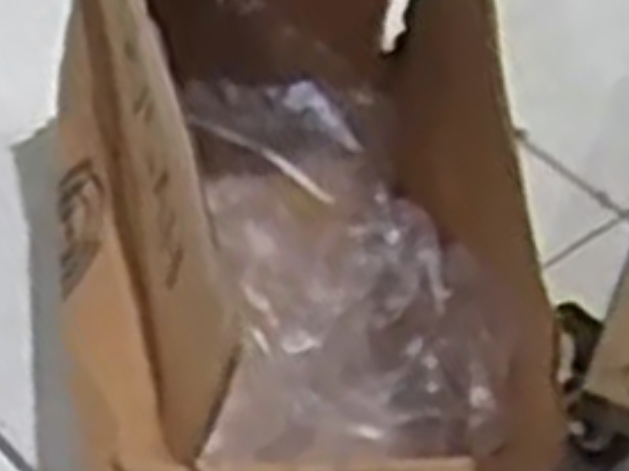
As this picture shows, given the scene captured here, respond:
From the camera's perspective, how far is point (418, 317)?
79.4 centimetres

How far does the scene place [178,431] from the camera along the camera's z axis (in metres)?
0.730

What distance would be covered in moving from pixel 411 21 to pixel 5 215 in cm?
25.4

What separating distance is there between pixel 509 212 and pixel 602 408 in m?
0.136

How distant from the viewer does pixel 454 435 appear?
0.778m

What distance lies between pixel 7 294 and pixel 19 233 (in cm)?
4.5

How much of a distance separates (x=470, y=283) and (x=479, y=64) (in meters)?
0.111

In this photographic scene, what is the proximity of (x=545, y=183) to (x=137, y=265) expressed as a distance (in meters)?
0.341

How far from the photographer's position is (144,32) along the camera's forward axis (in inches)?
31.03

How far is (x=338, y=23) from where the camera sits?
3.300 ft

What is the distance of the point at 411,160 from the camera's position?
0.953 m

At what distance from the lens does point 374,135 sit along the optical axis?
0.957 metres

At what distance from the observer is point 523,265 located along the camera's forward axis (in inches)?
27.79

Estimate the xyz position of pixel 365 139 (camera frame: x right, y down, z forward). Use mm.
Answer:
(28, -53, 956)

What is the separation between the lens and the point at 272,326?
2.856 feet

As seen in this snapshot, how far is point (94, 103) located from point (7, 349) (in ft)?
0.441

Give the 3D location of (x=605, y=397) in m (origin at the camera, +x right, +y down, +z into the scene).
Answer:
(0.136, 0.076, 0.809)

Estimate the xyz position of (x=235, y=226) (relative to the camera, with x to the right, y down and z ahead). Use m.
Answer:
(-0.042, -0.005, 0.915)
